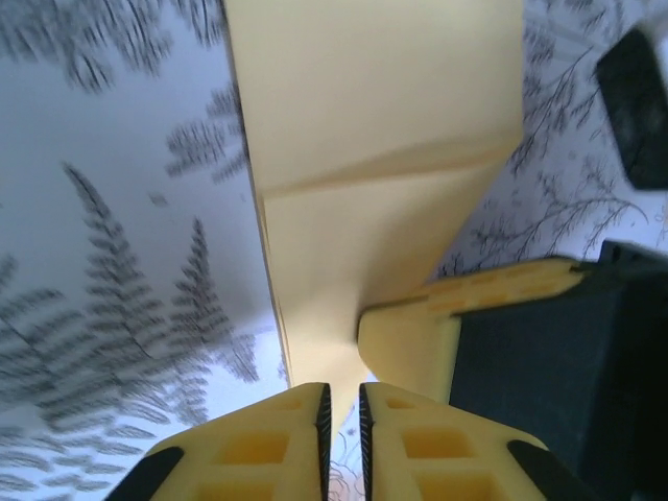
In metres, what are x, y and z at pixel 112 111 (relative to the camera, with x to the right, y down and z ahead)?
(-0.047, -0.029, 0.084)

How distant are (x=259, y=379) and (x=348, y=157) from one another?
0.07 m

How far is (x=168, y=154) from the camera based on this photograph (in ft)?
0.30

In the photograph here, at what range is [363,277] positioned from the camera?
0.423 ft

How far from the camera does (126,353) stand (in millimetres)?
97

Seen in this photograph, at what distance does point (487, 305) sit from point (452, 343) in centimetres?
1.3

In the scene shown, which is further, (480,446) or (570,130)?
(570,130)

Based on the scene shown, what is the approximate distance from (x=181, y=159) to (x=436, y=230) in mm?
86

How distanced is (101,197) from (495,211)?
0.13m

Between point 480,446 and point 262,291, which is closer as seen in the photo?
point 480,446

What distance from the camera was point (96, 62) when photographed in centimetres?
8.1

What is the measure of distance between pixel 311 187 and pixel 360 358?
0.199 ft

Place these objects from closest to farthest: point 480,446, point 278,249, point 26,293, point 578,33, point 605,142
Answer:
point 480,446 → point 26,293 → point 278,249 → point 578,33 → point 605,142

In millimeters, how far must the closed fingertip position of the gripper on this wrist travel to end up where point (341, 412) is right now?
49

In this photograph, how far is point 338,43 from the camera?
10.6cm

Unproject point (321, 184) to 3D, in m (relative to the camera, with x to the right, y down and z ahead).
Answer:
(-0.004, -0.019, 0.114)

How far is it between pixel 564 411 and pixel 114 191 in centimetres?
11.1

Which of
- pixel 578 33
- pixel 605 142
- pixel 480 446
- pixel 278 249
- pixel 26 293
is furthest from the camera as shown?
pixel 605 142

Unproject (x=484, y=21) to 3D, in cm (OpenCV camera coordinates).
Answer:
(4.7, -7.4, 12.9)

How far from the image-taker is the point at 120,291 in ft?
0.31

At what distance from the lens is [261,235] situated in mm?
108

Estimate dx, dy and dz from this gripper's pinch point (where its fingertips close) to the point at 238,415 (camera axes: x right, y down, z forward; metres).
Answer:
(-0.020, -0.004, -0.019)

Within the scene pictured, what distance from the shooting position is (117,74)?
0.08 metres

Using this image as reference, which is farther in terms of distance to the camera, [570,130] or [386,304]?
[570,130]

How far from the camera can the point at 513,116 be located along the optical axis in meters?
0.15

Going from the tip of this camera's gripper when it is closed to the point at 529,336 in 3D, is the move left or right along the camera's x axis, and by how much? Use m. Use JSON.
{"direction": "right", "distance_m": 0.042}

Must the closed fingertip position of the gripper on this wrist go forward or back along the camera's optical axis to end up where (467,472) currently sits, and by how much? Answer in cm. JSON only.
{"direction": "back", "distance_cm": 3.6}
